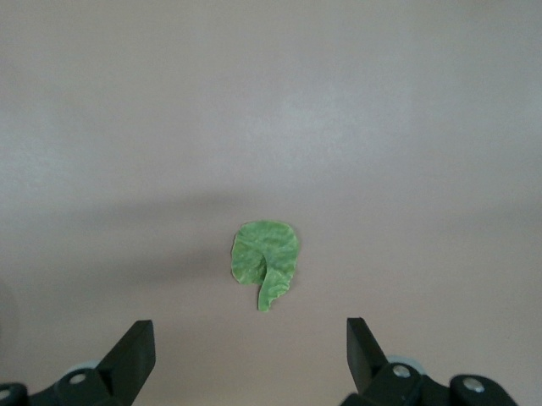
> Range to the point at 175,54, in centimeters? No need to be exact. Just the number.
48
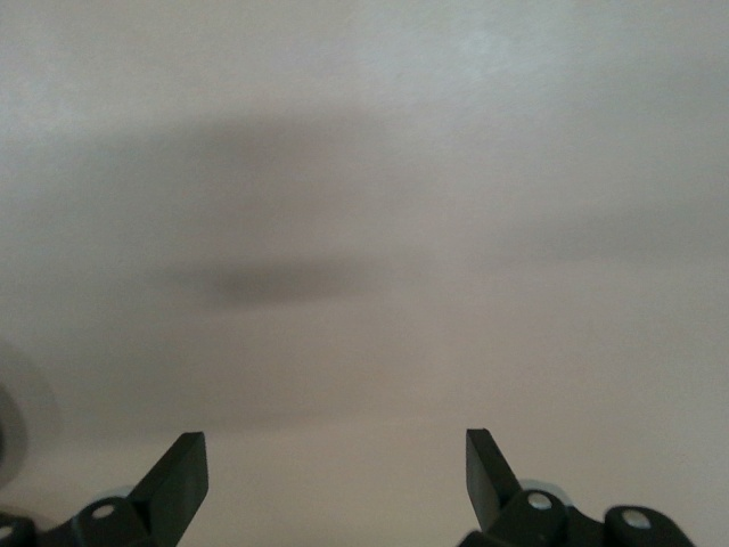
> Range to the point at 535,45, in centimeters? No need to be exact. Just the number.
30
